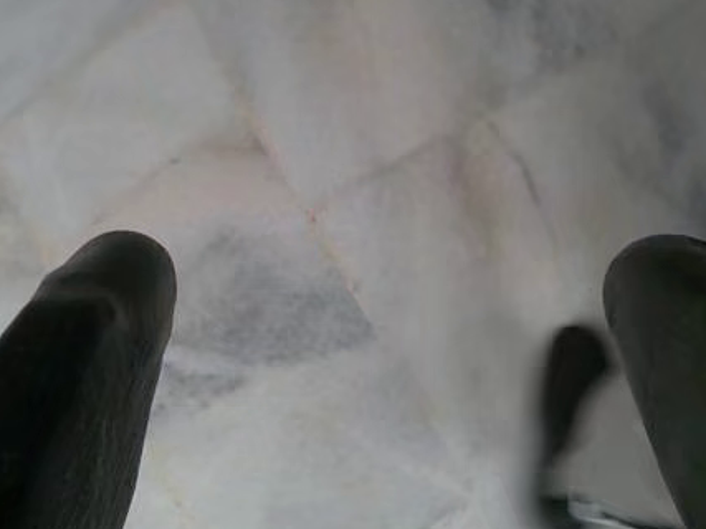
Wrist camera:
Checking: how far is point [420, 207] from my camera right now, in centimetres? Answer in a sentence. From the viewpoint of this photo, point [420, 207] is 63.4 centimetres away.
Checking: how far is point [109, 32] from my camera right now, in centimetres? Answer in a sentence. From the viewpoint of this photo, point [109, 32] is 65.7 centimetres away.
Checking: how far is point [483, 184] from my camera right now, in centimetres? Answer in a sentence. From the viewpoint of this photo, point [483, 184] is 63.1 centimetres away.
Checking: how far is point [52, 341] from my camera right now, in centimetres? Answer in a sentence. From the viewpoint of this photo, point [52, 341] is 6.9 centimetres away.
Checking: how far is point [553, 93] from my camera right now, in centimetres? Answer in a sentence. From the viewpoint of this photo, point [553, 93] is 63.0 centimetres away.
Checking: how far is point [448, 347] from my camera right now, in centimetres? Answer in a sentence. From the viewpoint of this photo, point [448, 347] is 62.8 centimetres away.
